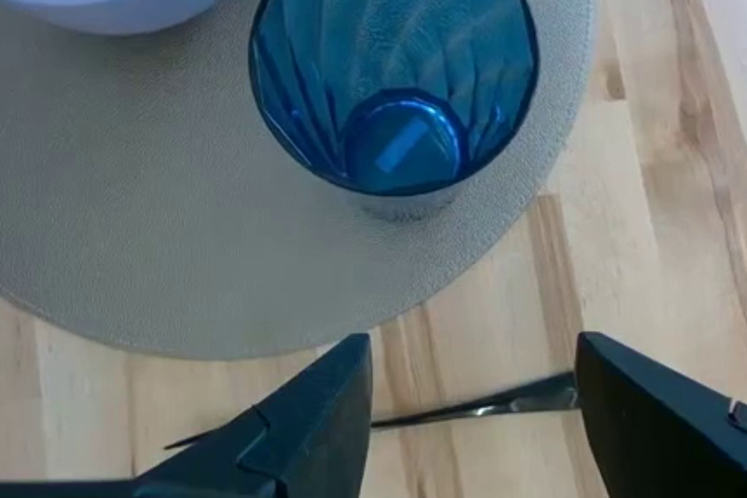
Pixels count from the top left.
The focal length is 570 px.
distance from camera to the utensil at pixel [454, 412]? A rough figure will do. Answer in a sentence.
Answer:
The camera depth at the utensil at pixel [454, 412] is 271 mm.
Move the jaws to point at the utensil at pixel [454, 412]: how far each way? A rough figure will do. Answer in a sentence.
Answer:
For a straight-on approach to the utensil at pixel [454, 412], shift the end effector 1 mm left and 105 mm down.
